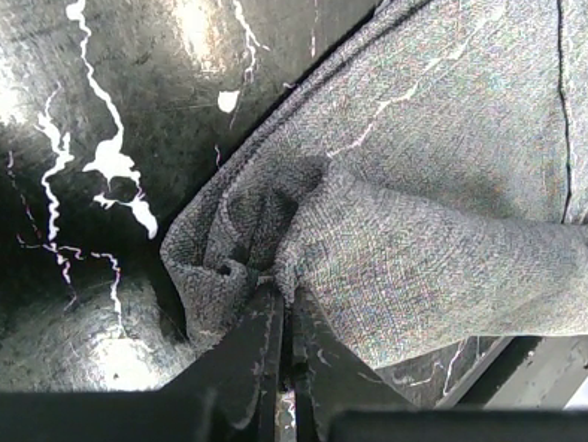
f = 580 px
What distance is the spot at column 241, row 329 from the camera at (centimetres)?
Depth: 10.8 centimetres.
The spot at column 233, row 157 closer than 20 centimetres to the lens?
Yes
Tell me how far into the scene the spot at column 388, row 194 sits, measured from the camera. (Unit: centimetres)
About 15.6 centimetres.
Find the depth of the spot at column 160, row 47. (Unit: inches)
Somewhere near 4.7 inches.
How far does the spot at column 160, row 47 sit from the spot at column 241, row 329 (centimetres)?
Estimated: 5.9 centimetres.
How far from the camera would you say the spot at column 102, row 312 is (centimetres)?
I'd estimate 13.2 centimetres.
